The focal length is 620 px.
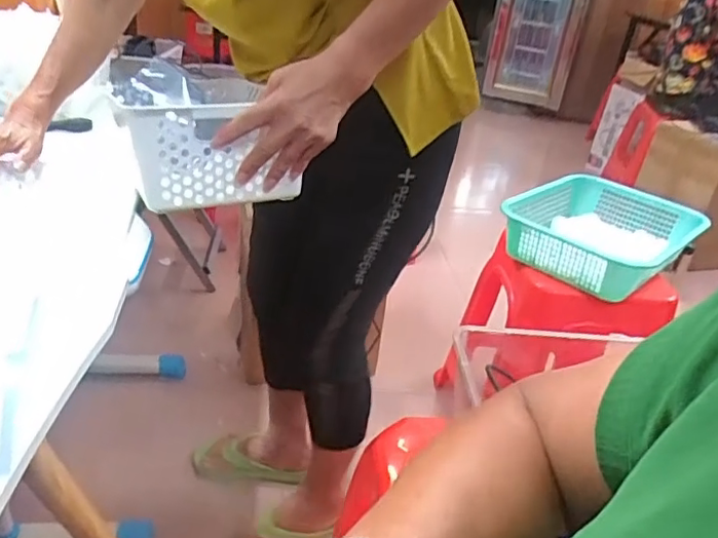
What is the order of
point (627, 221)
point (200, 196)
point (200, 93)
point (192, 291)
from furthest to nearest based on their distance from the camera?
point (192, 291), point (627, 221), point (200, 93), point (200, 196)

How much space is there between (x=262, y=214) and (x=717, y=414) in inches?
24.91

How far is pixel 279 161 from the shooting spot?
660mm

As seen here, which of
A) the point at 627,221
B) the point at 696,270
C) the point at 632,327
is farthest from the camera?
the point at 696,270

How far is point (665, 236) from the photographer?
138.8cm

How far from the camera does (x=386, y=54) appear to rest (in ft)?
2.279

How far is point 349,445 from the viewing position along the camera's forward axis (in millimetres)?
1039

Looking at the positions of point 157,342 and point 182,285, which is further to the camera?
point 182,285

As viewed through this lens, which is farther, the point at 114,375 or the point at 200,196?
the point at 114,375

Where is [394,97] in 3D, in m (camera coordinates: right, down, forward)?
(0.043, -0.208, 0.747)

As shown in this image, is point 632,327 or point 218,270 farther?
point 218,270

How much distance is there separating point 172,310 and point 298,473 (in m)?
0.723

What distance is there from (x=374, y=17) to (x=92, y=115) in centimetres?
69.9

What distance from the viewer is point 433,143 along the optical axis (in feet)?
2.673

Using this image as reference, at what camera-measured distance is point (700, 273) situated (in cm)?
244.1

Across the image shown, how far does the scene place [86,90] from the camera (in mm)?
1120

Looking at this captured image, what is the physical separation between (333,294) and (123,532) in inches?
23.53

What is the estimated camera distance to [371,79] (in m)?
0.679

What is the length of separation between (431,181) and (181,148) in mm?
375

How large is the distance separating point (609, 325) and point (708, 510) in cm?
103.5

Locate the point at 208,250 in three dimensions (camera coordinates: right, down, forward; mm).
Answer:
(-547, -69, 2206)

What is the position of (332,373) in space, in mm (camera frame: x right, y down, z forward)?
(-43, 165, 971)

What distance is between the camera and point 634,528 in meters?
0.214
